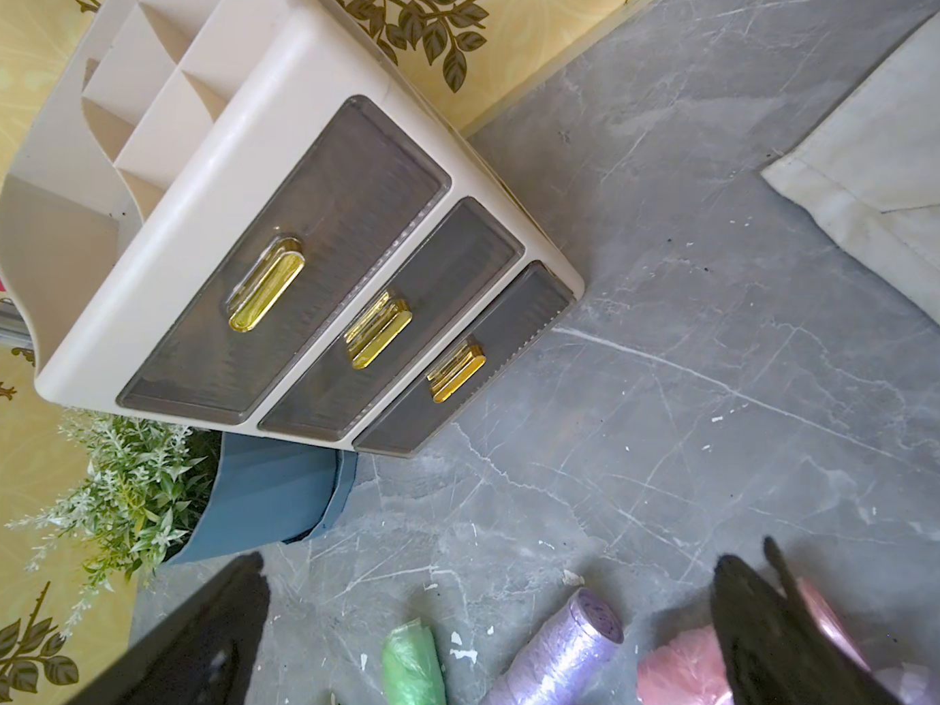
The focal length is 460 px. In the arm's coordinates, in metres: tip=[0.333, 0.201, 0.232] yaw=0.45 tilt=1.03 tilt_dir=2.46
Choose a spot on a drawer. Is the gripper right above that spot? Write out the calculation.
Drawer: at (363, 184)
Where the gripper would land: (705, 558)
Gap right in the image ≈ -0.067 m
Gap up in the image ≈ 0.133 m
Image right, in the arm's axes = (cos(yaw), sin(yaw)) = (cos(0.45), sin(0.45)) = (0.900, 0.435)
Image up, in the arm's axes = (-sin(yaw), cos(yaw)) = (-0.435, 0.900)
Move = gap right * image right + gap up * image up = -0.067 * (0.900, 0.435) + 0.133 * (-0.435, 0.900) = (-0.118, 0.091) m
Goal = tip + move = (0.333, 0.201) + (-0.118, 0.091) = (0.215, 0.292) m
Length of the move = sqrt((-0.118)^2 + 0.091^2) = 0.149 m
Lined up (within 0.02 m)? 0.149 >= 0.02, so no
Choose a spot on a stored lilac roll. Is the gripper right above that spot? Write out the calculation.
Stored lilac roll: at (577, 641)
Where the gripper would land: (705, 558)
Gap right in the image ≈ -0.066 m
Gap up in the image ≈ -0.039 m
Image right, in the arm's axes = (cos(yaw), sin(yaw)) = (cos(0.45), sin(0.45)) = (0.900, 0.435)
Image up, in the arm's axes = (-sin(yaw), cos(yaw)) = (-0.435, 0.900)
Move = gap right * image right + gap up * image up = -0.066 * (0.900, 0.435) + (-0.039) * (-0.435, 0.900) = (-0.042, -0.064) m
Goal = tip + move = (0.333, 0.201) + (-0.042, -0.064) = (0.291, 0.137) m
Length of the move = sqrt((-0.042)^2 + (-0.064)^2) = 0.077 m
Lined up (within 0.02 m)? 0.077 >= 0.02, so no
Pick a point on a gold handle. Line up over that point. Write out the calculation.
Gold handle: at (281, 263)
Where the gripper would land: (705, 558)
Gap right in the image ≈ -0.109 m
Gap up in the image ≈ 0.109 m
Image right, in the arm's axes = (cos(yaw), sin(yaw)) = (cos(0.45), sin(0.45)) = (0.900, 0.435)
Image up, in the arm's axes = (-sin(yaw), cos(yaw)) = (-0.435, 0.900)
Move = gap right * image right + gap up * image up = -0.109 * (0.900, 0.435) + 0.109 * (-0.435, 0.900) = (-0.146, 0.051) m
Goal = tip + move = (0.333, 0.201) + (-0.146, 0.051) = (0.187, 0.252) m
Length of the move = sqrt((-0.146)^2 + 0.051^2) = 0.155 m
Lined up already (within 0.02 m)? 0.155 >= 0.02, so no
